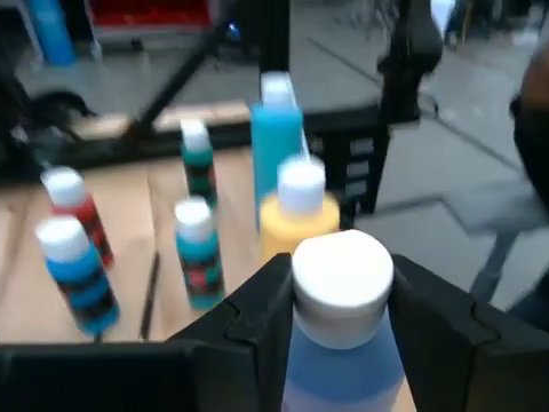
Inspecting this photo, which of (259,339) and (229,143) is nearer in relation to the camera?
(259,339)

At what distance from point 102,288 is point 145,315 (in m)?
0.048

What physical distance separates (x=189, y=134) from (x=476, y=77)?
14.410ft

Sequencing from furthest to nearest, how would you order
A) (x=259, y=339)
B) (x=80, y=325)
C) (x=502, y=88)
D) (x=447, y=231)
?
(x=502, y=88) → (x=447, y=231) → (x=80, y=325) → (x=259, y=339)

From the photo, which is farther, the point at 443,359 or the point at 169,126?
the point at 169,126

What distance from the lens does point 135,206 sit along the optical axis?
18.47 inches

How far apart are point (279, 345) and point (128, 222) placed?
1.304ft

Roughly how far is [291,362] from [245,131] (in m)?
0.527

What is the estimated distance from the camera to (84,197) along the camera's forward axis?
339 millimetres

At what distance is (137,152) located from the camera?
536 millimetres

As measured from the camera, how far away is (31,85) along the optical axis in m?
3.213

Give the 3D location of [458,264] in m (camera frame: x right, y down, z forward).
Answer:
(0.798, 0.256, 1.539)

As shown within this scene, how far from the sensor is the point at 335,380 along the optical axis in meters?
0.104

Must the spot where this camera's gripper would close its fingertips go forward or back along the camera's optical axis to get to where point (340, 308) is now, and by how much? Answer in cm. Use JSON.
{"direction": "back", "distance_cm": 2.1}

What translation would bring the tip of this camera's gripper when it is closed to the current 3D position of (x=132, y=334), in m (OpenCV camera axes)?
(-0.138, 0.088, 0.211)

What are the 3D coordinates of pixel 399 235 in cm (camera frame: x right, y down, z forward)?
(59.3, 13.8, 170.5)

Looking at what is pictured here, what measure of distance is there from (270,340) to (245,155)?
52.0cm

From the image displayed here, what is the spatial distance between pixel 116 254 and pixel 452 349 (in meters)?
0.389

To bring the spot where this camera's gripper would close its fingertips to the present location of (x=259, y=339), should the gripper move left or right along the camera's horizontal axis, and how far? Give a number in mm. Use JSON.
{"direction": "left", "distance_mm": 22}

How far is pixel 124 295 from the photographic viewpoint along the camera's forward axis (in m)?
0.353

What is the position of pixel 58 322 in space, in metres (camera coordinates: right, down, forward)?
(-0.183, 0.099, 0.330)

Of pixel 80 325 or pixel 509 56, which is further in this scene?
pixel 509 56

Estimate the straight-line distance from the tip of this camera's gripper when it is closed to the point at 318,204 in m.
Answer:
0.118

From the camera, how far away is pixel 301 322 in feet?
0.325

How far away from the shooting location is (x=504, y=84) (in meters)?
3.737

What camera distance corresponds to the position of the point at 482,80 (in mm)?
3821

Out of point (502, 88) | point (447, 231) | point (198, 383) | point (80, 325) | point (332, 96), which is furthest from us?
point (502, 88)
